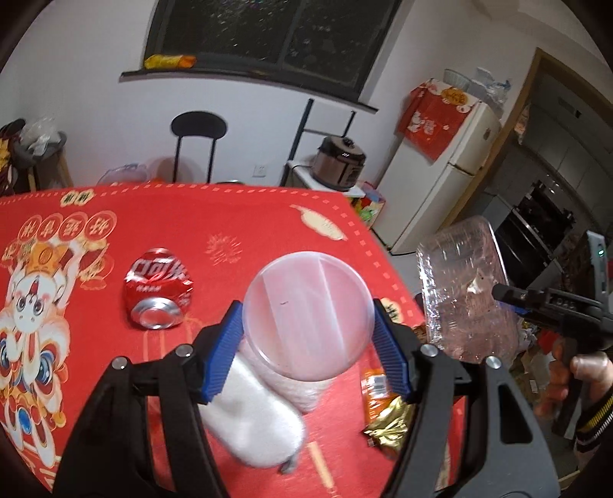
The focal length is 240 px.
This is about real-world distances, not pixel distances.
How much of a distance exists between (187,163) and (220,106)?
37.6 centimetres

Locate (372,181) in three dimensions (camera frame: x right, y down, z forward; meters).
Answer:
(0.583, -0.571, 1.989)

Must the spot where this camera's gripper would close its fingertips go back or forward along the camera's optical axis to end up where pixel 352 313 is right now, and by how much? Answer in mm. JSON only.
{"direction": "back", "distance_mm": 22}

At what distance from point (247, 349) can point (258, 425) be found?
9.2 cm

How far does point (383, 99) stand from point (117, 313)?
71.32 inches

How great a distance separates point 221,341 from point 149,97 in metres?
1.239

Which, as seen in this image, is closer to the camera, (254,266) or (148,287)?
(148,287)

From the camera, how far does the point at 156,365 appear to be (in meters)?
0.065

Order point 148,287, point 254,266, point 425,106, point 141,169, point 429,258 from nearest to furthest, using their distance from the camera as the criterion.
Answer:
point 148,287 < point 429,258 < point 254,266 < point 141,169 < point 425,106

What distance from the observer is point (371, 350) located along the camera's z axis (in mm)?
333

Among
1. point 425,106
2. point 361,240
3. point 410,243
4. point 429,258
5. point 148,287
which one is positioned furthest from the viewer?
point 410,243

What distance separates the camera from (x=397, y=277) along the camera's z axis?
1.561 ft

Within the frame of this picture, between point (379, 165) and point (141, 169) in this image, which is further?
point (379, 165)

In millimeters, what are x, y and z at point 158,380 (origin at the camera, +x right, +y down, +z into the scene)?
(-49, 45, 57)

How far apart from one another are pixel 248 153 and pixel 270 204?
0.963 m

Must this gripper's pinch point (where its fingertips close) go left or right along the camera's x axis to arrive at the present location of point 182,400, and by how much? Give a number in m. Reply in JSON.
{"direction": "left", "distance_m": 0.034}

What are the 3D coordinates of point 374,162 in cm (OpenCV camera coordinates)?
(57.0, -70.0, 182.8)

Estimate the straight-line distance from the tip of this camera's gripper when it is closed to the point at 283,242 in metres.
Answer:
0.321

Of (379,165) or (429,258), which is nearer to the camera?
(429,258)

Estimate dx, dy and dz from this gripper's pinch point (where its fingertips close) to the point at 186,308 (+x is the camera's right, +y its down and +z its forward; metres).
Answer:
(-0.153, 0.046, 0.137)

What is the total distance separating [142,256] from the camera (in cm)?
26.4

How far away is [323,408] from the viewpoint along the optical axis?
0.815ft

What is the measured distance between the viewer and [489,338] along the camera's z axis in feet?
0.630

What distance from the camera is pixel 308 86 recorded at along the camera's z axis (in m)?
1.133

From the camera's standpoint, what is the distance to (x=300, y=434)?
0.192 m

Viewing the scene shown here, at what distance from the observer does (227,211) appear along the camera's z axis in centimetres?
45.7

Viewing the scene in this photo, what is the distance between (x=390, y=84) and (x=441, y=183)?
0.781 m
